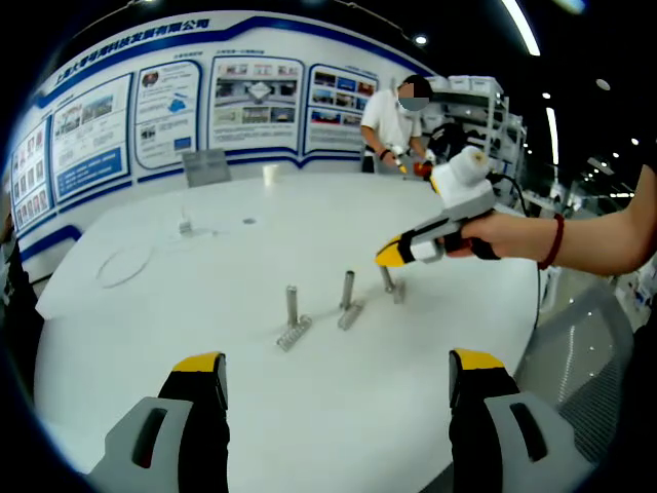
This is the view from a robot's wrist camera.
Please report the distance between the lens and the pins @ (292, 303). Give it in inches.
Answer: 9.3 in
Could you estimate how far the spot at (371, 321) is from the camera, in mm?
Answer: 274 mm
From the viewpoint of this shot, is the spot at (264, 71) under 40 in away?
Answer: no
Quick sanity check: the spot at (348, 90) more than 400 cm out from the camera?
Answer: no
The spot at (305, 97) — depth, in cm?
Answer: 189.4 cm
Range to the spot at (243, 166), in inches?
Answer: 78.1 in
